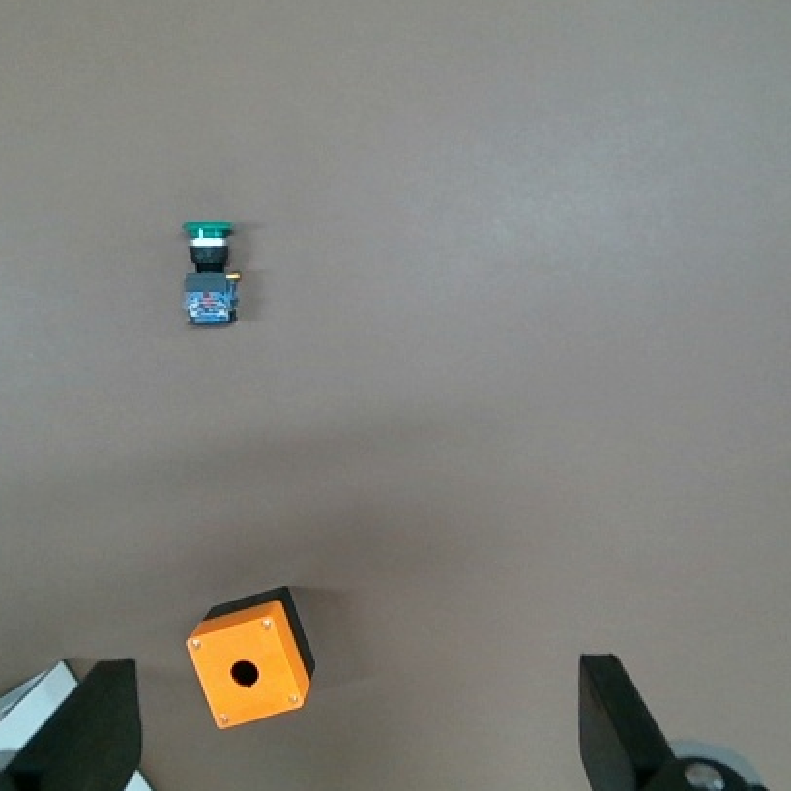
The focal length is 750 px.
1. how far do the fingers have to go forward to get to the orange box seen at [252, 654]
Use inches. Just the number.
15.6
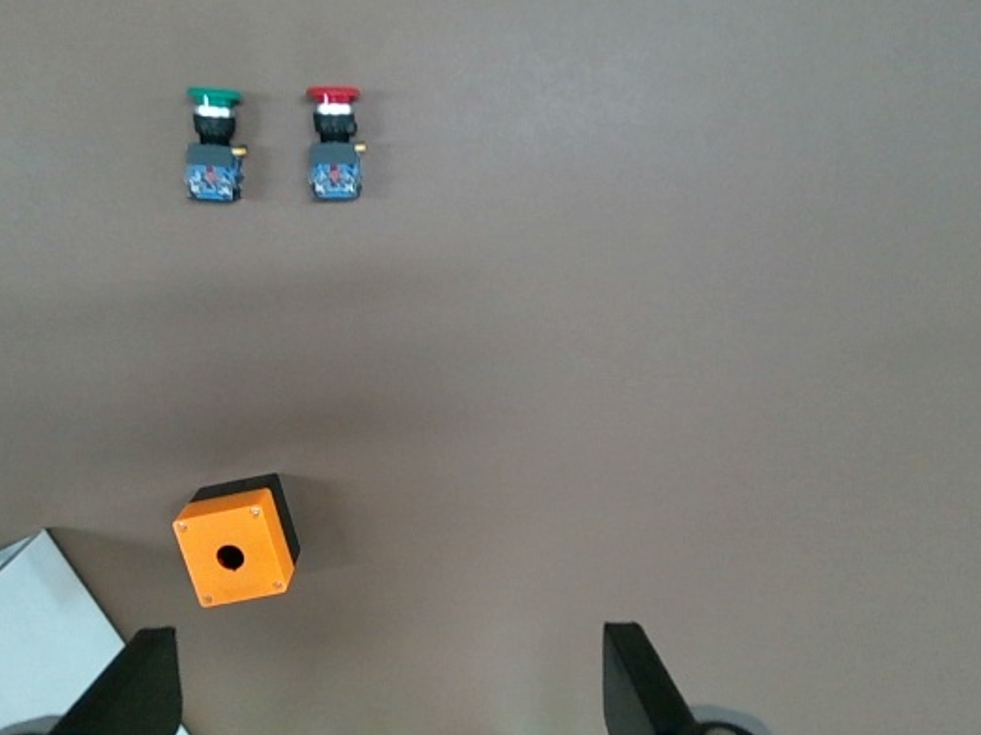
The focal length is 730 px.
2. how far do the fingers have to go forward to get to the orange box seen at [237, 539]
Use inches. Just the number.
15.3
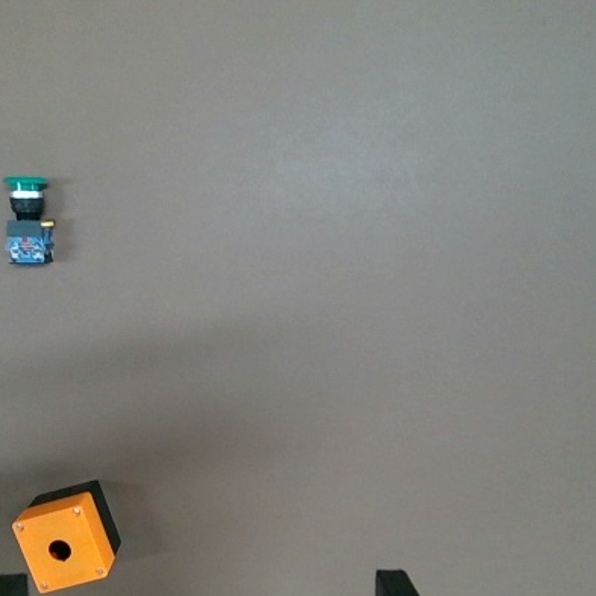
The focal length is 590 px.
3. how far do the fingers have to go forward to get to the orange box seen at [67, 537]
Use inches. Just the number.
15.0
